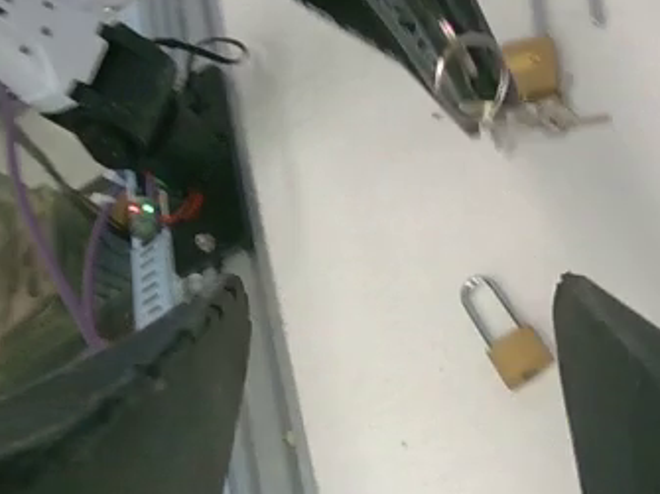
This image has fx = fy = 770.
Input: Under 700 mm from my fingertips to the padlock at (519, 353)? Answer yes or no.
Output: Yes.
